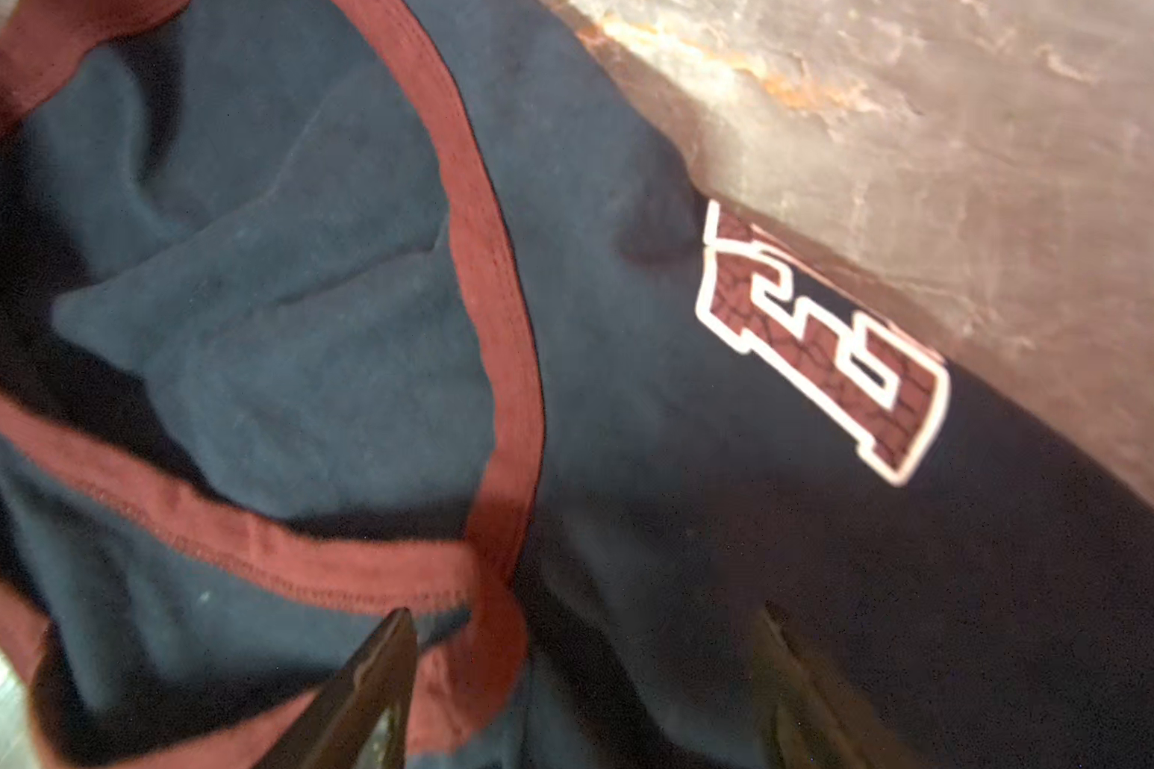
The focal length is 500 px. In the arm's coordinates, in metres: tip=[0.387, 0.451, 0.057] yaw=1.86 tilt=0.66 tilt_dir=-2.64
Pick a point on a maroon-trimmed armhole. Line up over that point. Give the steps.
Maroon-trimmed armhole: pixel (364, 578)
Going straight down, the gripper lands at: (590, 598)
Gap right in the picture ≈ -0.056 m
Gap up in the picture ≈ 0.004 m
Picture right, in the arm's axes = (cos(yaw), sin(yaw)) = (cos(1.86), sin(1.86)) = (-0.285, 0.958)
Picture up, in the arm's axes = (-sin(yaw), cos(yaw)) = (-0.958, -0.285)
Move = gap right × picture right + gap up × picture up = -0.056 × (-0.285, 0.958) + 0.004 × (-0.958, -0.285) = (0.012, -0.055) m
Target = tip + move = (0.387, 0.451) + (0.012, -0.055) = (0.399, 0.396) m
Distance to move = √(0.012² + (-0.055)²) = 0.056 m
Lined up before the move (within 0.02 m)? 0.056 ≥ 0.02, so no
